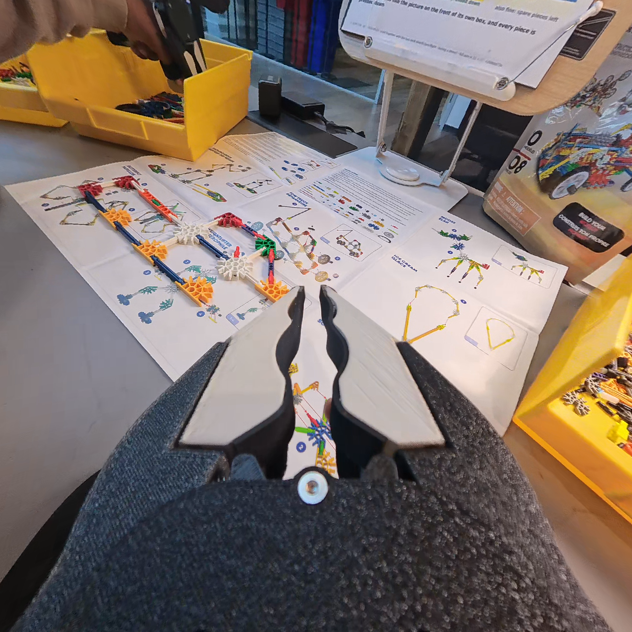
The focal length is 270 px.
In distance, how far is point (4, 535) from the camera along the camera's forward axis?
0.458 ft

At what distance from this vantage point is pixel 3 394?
180 millimetres

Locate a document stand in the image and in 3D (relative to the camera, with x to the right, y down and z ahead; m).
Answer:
(410, 160), at (0.196, -0.321, 0.549)

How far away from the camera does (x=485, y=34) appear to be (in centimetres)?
31.3

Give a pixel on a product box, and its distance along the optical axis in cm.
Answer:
[564,171], 34.8 cm

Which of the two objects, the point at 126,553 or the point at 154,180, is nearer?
the point at 126,553

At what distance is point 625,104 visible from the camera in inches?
11.80

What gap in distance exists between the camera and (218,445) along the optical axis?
0.063m

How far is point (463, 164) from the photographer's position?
2443 millimetres

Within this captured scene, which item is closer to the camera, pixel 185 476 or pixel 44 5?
pixel 185 476

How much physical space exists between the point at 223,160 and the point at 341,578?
51.3cm

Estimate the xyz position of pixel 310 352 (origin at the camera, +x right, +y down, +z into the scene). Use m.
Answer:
(-0.005, 0.032, 0.236)

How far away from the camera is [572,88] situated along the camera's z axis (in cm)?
29.5

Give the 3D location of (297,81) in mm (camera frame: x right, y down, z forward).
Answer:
(-246, -3164, 3577)

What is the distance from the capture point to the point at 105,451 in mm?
169

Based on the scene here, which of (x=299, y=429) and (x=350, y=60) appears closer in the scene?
(x=299, y=429)

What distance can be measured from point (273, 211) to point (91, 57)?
1.304ft

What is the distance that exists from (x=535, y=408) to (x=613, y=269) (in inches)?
15.40

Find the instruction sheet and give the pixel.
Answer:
(393,273)

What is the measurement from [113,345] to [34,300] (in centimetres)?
8.8
